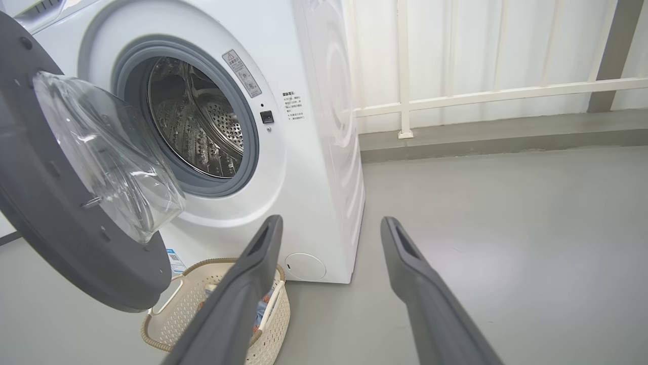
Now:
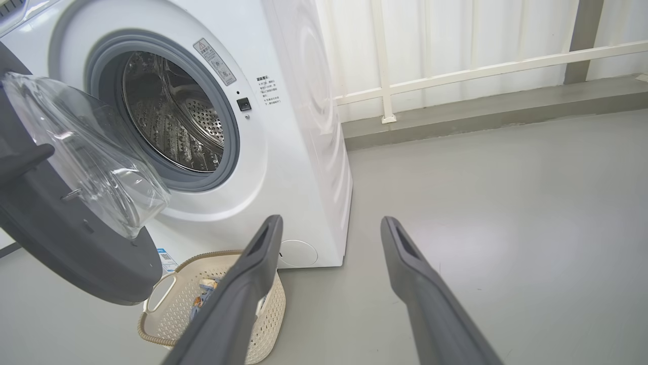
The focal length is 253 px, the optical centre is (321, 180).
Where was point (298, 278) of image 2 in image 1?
[304, 291]
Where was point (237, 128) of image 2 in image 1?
[258, 138]
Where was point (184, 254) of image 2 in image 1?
[193, 257]
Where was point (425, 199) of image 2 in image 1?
[438, 220]
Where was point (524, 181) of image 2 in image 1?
[543, 210]
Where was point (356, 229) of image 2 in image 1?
[366, 245]
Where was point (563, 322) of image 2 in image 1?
[576, 364]
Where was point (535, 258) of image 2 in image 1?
[551, 294]
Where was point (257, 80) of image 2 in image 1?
[283, 95]
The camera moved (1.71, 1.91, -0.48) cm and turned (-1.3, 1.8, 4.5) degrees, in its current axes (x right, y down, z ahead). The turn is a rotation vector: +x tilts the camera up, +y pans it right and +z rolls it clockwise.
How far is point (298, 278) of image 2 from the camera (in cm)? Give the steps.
In image 1: (304, 291)
Lens distortion: small
With the camera's turn undone = (304, 291) rotated by (1.3, -1.8, -4.5) degrees = (305, 286)
Parallax in y = 286 - 278 = 8 px, too small to triangulate
Estimated depth ≈ 63.2 cm
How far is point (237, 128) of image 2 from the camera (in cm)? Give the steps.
In image 1: (258, 138)
Lens distortion: small
With the camera's turn undone = (258, 138) rotated by (1.3, -1.8, -4.5) degrees = (246, 137)
Parallax in x = 246 - 237 = 9 px, too small to triangulate
Estimated depth ≈ 46.3 cm
